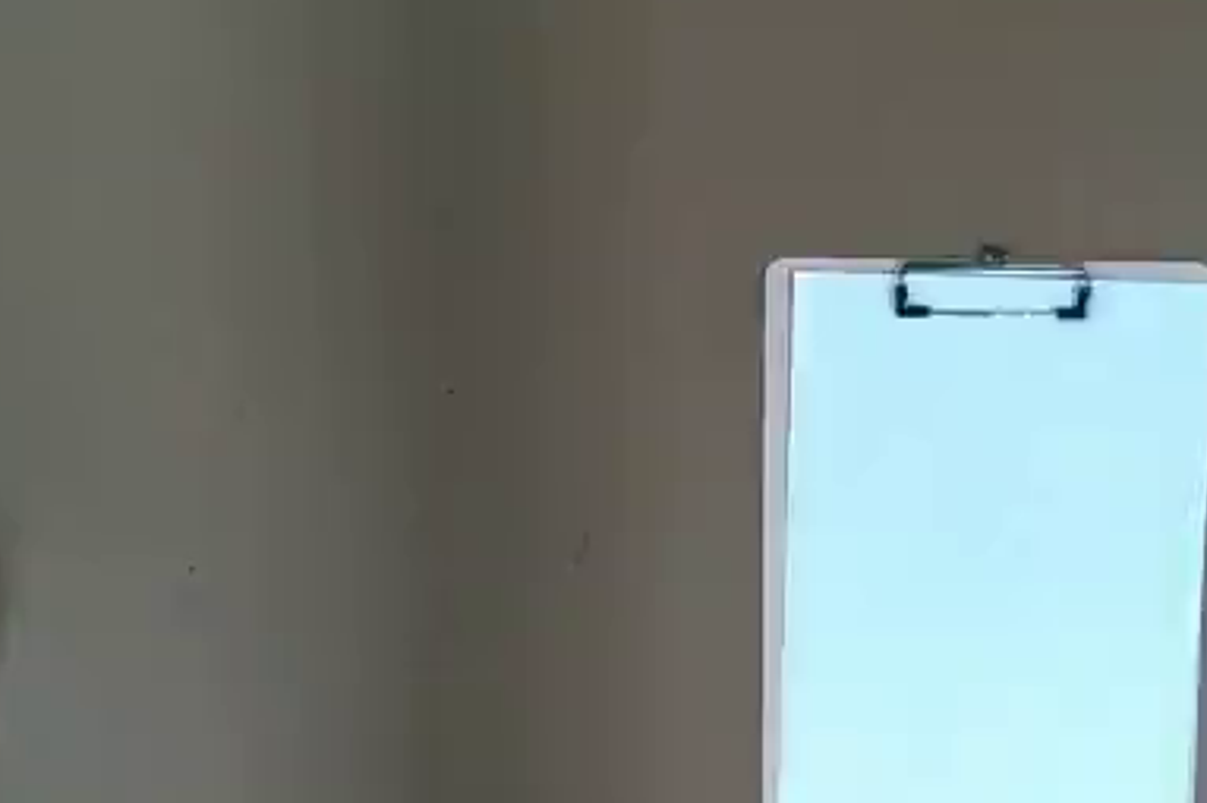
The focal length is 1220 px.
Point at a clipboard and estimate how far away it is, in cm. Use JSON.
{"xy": [991, 426], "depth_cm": 60.4}
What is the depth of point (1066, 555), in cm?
61.1
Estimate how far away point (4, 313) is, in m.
0.592
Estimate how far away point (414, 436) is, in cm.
60.1
